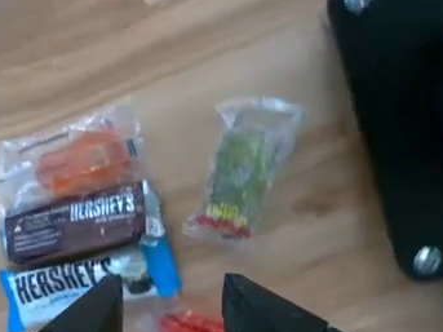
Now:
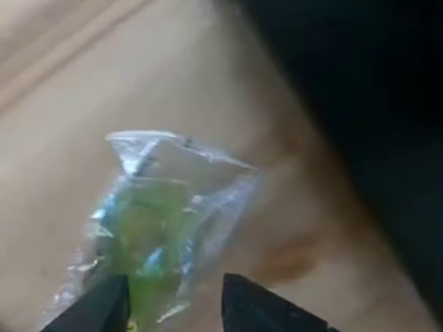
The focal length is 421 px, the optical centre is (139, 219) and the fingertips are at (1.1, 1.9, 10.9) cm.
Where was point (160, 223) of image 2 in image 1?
[251, 152]
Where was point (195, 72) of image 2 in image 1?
[300, 75]
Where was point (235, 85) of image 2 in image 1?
[323, 89]
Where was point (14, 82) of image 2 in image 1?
[192, 56]
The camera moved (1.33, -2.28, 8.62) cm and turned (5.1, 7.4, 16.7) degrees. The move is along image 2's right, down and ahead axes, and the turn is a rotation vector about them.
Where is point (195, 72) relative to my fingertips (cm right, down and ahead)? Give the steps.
Same point in image 1: (300, 75)
Lens distortion: small, but the shift is too small to rely on once the turn is undone
Depth ≈ 10.7 cm
Right of the camera = (x - centre x) * depth / focal length = (195 - 139) * 10.7 / 421 = 1.4 cm
Down from the camera = (y - centre y) * depth / focal length = (72 - 219) * 10.7 / 421 = -3.7 cm
From the fingertips = (right, down, depth) - fingertips = (1.4, -3.7, 10.7) - (1.1, 1.9, 10.9) = (0.3, -5.6, -0.2) cm
Between the fingers? no
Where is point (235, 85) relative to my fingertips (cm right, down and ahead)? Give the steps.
Same point in image 1: (323, 89)
Lens distortion: small, but the shift is too small to rely on once the turn is undone
Depth ≈ 10.8 cm
Right of the camera = (x - centre x) * depth / focal length = (235 - 139) * 10.8 / 421 = 2.5 cm
Down from the camera = (y - centre y) * depth / focal length = (85 - 219) * 10.8 / 421 = -3.4 cm
From the fingertips = (right, down, depth) - fingertips = (2.5, -3.4, 10.8) - (1.1, 1.9, 10.9) = (1.4, -5.3, -0.1) cm
Between the fingers? no
